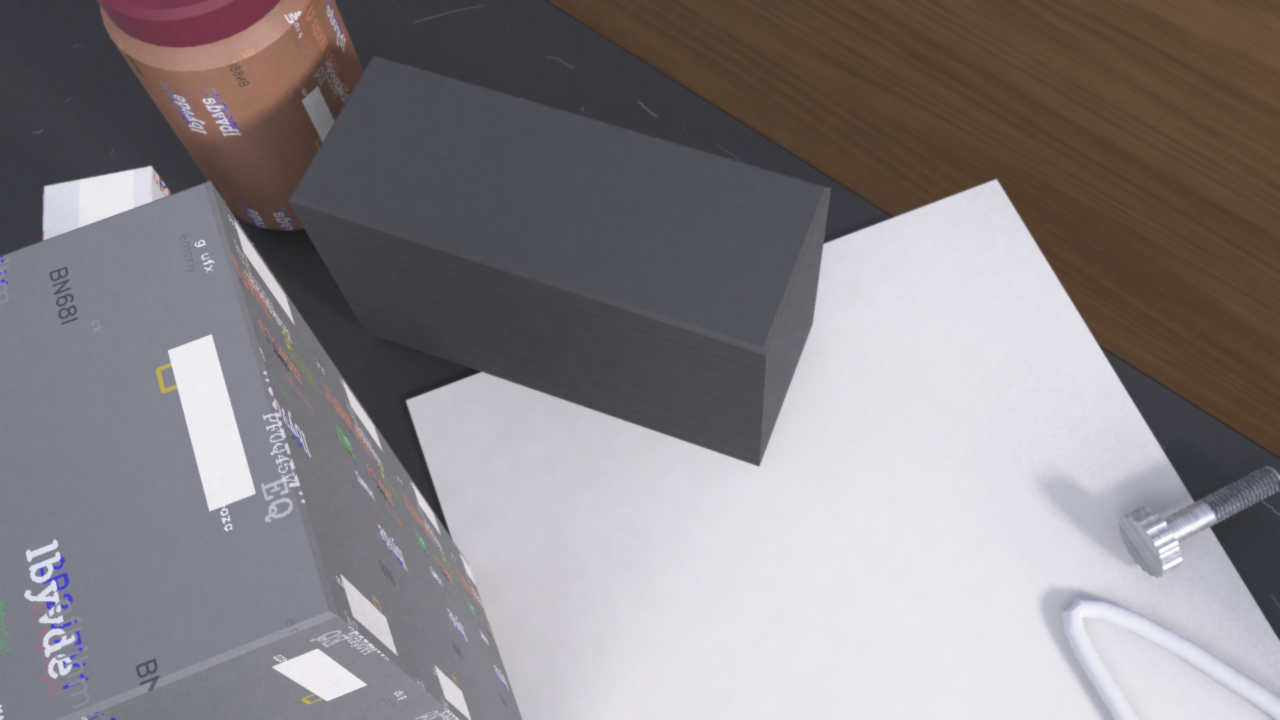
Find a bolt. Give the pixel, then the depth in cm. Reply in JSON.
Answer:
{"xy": [1189, 521], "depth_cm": 35.4}

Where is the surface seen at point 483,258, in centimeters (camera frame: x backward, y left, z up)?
(-32.6, 4.0, 2.6)

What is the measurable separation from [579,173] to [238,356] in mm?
171

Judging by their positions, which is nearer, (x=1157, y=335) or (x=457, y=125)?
(x=457, y=125)

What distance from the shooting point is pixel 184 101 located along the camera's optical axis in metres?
0.362

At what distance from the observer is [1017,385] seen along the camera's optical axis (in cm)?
38.9

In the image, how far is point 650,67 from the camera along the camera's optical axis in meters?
0.451

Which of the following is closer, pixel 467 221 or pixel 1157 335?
pixel 467 221

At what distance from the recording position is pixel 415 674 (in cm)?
20.1

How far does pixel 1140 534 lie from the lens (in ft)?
1.156

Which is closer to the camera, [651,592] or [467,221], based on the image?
[467,221]

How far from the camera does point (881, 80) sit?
969 millimetres

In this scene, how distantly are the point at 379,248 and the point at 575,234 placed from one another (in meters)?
0.056

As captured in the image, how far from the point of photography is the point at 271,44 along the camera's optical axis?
1.150 feet

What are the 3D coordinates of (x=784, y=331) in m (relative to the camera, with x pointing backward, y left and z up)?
(-0.331, -0.038, 0.007)

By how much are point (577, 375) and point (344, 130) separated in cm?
9.5

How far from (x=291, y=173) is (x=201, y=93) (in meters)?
0.046

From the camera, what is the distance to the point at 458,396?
39.9 cm
